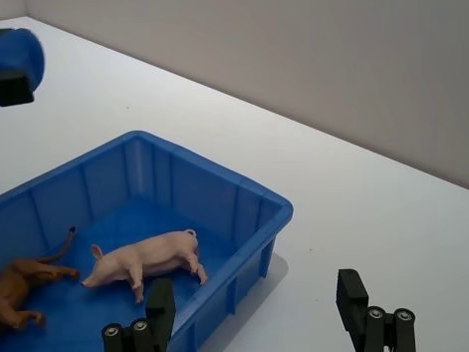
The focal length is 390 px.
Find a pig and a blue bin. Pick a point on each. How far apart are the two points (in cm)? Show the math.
Pig: at (158, 254), depth ≈ 31.4 cm
Blue bin: at (140, 186), depth ≈ 39.9 cm
Offset across the image ≈ 6.5 cm
Depth offset = 39.9 - 31.4 = 8.5 cm
Total distance = sqrt(offset across the image^2 + depth offset^2) = sqrt(6.5^2 + 8.5^2) = 10.7 cm
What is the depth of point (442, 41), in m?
0.428
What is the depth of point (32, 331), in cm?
27.8
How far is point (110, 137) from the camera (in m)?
0.501
